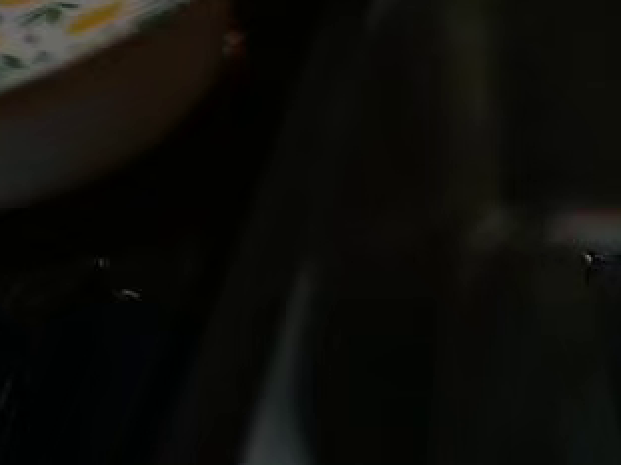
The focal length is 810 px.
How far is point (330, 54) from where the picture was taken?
30.9 cm

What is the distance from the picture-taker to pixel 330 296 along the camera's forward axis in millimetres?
246

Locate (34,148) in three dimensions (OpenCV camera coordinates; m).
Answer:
(-0.067, -0.020, 0.193)

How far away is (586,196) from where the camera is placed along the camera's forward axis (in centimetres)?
43.2

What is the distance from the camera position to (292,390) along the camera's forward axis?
207 millimetres

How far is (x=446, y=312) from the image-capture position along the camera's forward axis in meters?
0.392

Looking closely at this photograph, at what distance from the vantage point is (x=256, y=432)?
19.0 centimetres

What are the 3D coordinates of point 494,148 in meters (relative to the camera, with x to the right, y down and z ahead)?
(0.093, -0.043, 0.410)

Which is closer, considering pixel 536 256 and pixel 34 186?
pixel 34 186

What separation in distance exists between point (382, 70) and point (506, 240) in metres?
0.140

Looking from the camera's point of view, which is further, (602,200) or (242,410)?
(602,200)

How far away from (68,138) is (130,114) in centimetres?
1.7

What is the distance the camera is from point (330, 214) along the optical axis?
0.267m

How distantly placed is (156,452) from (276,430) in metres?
0.037

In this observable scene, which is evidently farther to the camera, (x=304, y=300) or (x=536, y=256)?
(x=536, y=256)

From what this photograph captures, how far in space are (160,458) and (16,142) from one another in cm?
8.1

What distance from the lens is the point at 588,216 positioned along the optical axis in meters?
0.441

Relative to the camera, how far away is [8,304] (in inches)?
3.24

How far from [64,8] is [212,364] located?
0.117 metres

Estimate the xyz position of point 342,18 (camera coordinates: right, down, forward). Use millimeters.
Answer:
(13, -89, 330)

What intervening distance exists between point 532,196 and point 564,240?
0.119 feet
